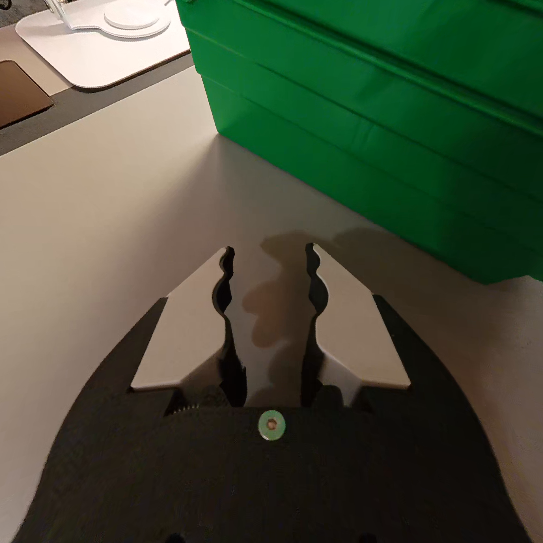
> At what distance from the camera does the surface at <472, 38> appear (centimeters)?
8.0 cm.
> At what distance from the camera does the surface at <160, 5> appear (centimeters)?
28.5 cm.
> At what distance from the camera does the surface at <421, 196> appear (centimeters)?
14.0 cm.
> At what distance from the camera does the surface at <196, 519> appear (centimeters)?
3.8 cm.
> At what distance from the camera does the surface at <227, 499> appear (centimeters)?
4.1 cm.
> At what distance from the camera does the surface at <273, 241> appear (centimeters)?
18.0 cm.
